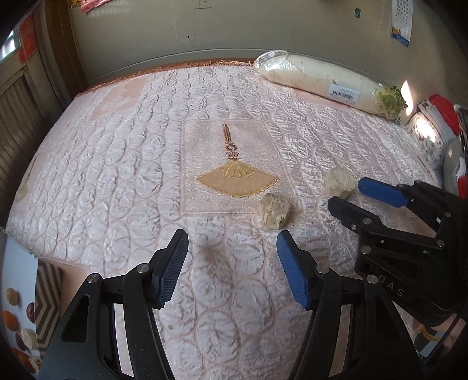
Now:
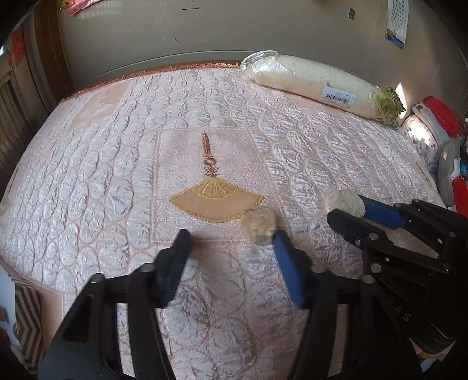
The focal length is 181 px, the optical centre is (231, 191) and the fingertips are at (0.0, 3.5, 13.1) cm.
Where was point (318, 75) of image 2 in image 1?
[324, 73]
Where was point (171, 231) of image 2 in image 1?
[199, 204]
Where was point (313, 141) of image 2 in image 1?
[320, 132]
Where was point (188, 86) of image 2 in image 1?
[205, 82]
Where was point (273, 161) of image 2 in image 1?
[285, 148]
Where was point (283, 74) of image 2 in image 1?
[293, 72]
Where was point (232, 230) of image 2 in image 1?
[252, 203]
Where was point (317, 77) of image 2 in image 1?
[324, 75]
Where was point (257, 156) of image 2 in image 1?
[271, 144]
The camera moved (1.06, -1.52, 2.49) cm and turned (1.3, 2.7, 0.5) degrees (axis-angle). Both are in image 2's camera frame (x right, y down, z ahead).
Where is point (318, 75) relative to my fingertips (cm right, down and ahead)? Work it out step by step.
Same point in image 1: (324, 73)
Lens distortion: too large to triangulate
Depth by eye ~ 21.3 cm
Right of the camera ~ 13.4 cm
Down from the camera ~ -18.0 cm
Offset = (right, down, depth) - fingertips = (13.4, -18.0, 21.3) - (0.0, 3.5, 13.1) = (13.4, -21.5, 8.2) cm
Would closing now pinch that exact spot? no
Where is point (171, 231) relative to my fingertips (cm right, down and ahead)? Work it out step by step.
Same point in image 1: (199, 204)
Lens distortion: too large to triangulate
Depth by eye ~ 12.9 cm
Right of the camera ~ -4.6 cm
Down from the camera ~ 3.1 cm
Offset = (right, down, depth) - fingertips = (-4.6, 3.1, 12.9) - (0.0, 3.5, 13.1) = (-4.6, -0.4, -0.2) cm
Would closing now pinch that exact spot? maybe
